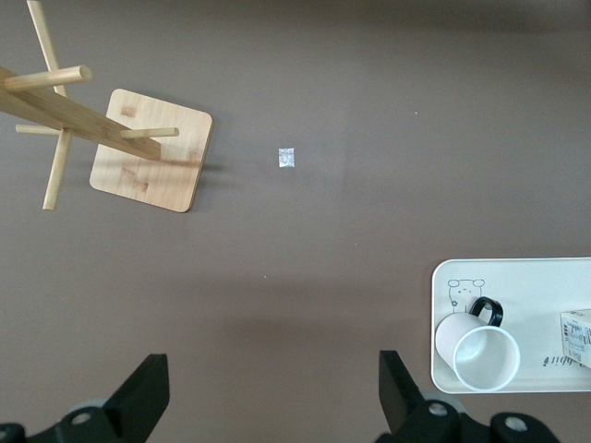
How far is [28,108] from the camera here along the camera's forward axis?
0.916ft

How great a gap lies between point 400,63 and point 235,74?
0.260 meters

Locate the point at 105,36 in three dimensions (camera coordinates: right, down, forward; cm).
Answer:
(-30.2, -29.6, 55.4)

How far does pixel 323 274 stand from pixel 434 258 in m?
0.180

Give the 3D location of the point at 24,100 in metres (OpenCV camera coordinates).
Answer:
(-0.211, -0.097, 0.273)

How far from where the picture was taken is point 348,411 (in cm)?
58.1

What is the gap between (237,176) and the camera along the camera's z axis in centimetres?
56.5

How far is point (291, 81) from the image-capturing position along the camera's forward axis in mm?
559

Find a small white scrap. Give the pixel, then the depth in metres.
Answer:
[286,158], 0.564 metres

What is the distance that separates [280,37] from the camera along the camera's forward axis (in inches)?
21.86

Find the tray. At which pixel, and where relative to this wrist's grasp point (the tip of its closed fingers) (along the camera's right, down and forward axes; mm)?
(536, 277), offset (394, 21, 409)

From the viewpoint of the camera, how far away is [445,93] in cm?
56.0

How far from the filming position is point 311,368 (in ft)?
1.896

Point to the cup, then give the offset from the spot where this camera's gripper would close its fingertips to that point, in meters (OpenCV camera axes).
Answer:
(482,355), offset (0.307, 0.148, 0.409)

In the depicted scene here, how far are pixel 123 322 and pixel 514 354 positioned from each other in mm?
592

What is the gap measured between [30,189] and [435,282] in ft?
2.174

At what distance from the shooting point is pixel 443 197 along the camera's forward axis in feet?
1.864
